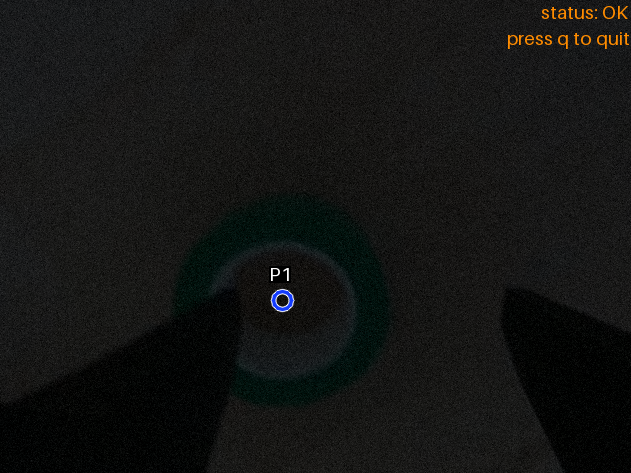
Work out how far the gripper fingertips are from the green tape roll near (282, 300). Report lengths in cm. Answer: 5.6 cm.
